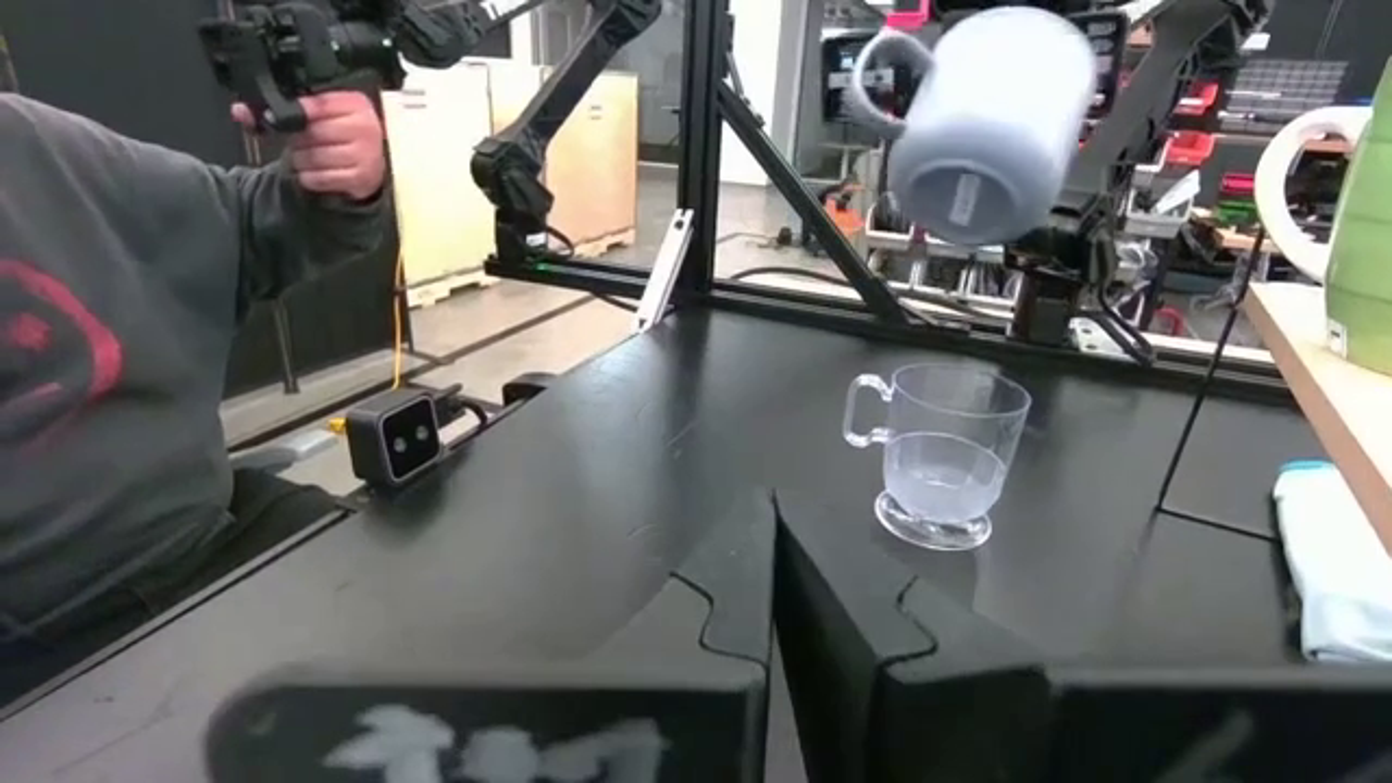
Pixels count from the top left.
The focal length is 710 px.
Side to side, the width of the small black box is about 51 millimeters.
The range from the camera to the light blue cloth is 371 millimeters.
The small black box sits 410 millimeters from the camera.
